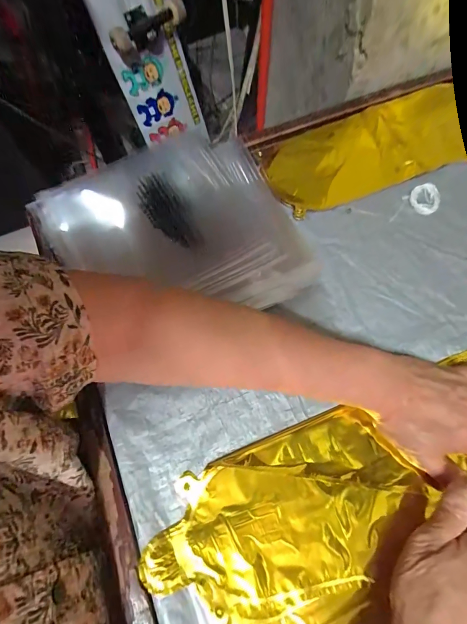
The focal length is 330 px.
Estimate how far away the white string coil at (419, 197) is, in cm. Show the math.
Edges: (413, 187), (436, 211)
Actual size ≈ 4.1 cm
Apparent size = √((436 − 413)² + (211 − 187)²) = 33 px
Depth = focal length × actual size ÷ apparent size = 330 × 4.1 ÷ 33 = 41.0 cm
